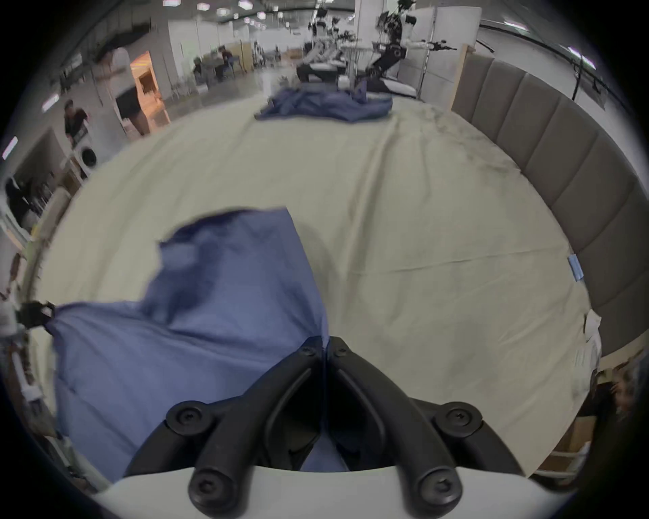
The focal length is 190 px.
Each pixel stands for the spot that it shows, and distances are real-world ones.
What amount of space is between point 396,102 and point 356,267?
0.73 meters

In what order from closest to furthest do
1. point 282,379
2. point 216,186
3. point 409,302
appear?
point 282,379 < point 409,302 < point 216,186

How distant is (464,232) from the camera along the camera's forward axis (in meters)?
0.22

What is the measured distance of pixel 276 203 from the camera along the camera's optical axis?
0.748ft

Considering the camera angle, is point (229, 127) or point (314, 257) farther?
point (229, 127)

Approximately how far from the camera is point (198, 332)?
0.490 ft

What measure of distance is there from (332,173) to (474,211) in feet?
0.77

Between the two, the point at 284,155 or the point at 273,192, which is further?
the point at 284,155

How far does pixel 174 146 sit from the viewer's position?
34.2cm

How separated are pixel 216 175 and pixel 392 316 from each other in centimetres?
31.7

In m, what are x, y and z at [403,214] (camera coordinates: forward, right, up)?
(0.226, 0.101, 0.058)

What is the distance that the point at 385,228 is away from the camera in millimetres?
213

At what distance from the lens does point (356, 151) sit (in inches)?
11.69

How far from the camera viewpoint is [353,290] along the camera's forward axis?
6.96 inches

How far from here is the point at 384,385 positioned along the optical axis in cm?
6.3

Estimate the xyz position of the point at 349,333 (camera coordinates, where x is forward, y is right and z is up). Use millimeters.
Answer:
(158, 22, -63)

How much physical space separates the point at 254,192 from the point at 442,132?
54.5 cm

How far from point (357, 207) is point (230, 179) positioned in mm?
195

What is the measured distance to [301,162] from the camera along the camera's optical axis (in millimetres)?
275

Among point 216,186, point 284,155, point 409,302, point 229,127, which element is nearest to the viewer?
point 409,302

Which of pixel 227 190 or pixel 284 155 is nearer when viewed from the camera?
pixel 227 190

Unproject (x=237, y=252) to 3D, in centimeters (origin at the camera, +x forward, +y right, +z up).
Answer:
(18.2, -8.7, 0.8)

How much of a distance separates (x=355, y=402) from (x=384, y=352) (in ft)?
0.33
